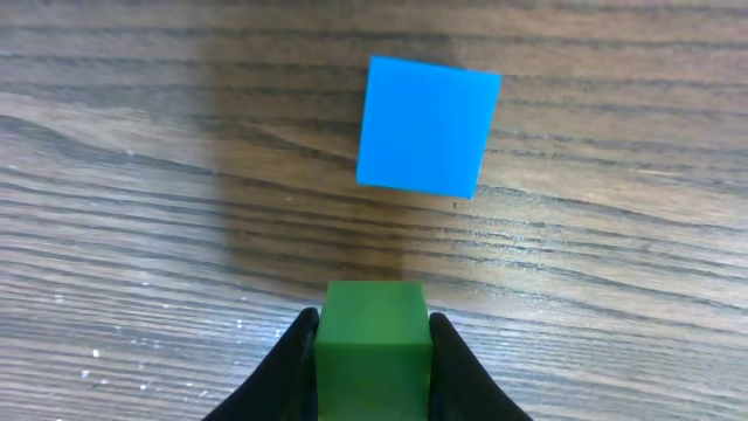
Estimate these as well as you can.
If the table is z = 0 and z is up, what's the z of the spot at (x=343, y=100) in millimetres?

0 mm

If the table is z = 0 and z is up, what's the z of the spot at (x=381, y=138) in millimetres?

25 mm

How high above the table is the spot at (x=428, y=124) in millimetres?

25 mm

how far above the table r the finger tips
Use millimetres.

24 mm

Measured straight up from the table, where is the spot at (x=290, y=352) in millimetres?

49 mm

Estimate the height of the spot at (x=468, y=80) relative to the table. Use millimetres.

26 mm

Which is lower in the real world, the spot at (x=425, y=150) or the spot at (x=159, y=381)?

The spot at (x=159, y=381)

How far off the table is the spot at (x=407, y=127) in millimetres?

25 mm

